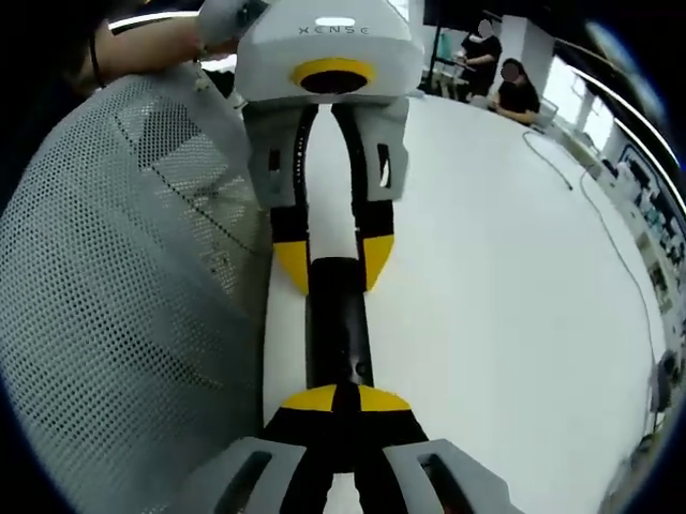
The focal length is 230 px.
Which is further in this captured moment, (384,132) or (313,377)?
(313,377)

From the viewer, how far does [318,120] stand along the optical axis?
0.351 m

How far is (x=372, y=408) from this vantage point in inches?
3.22

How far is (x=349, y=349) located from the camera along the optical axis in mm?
132

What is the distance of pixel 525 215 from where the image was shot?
0.741 feet

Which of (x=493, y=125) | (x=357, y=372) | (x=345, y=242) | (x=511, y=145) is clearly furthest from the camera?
(x=493, y=125)

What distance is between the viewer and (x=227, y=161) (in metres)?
0.177

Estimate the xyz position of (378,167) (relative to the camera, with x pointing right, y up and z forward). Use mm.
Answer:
(19, 59, 111)

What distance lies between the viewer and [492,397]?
124 millimetres

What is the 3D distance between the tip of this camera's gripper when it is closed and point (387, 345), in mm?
30

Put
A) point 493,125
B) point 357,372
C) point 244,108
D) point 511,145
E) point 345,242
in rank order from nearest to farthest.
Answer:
point 244,108
point 357,372
point 345,242
point 511,145
point 493,125

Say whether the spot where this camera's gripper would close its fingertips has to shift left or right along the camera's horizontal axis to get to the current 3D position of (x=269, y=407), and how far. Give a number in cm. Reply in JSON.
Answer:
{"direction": "left", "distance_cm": 6.0}

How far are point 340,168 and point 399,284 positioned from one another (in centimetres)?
16.8

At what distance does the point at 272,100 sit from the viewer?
0.271 feet

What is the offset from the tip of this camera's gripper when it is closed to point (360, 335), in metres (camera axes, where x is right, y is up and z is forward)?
(0.000, 0.019, 0.011)

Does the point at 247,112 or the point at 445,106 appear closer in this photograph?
the point at 247,112

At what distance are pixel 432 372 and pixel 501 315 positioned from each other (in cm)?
8.2

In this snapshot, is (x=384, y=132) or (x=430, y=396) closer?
(x=384, y=132)

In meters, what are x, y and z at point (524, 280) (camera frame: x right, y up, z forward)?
(0.183, -0.002, 0.176)

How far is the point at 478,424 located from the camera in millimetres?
115

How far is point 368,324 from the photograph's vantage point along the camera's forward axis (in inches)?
6.18

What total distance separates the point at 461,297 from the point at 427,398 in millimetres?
86

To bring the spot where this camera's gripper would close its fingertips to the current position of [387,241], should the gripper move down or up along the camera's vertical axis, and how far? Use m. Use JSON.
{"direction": "up", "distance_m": 0.077}

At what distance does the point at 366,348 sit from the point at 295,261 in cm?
7.0

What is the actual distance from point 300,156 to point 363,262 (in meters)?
0.076

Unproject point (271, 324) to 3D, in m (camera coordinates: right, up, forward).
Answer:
(-0.052, -0.034, 0.156)

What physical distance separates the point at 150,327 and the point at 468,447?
22.2 cm
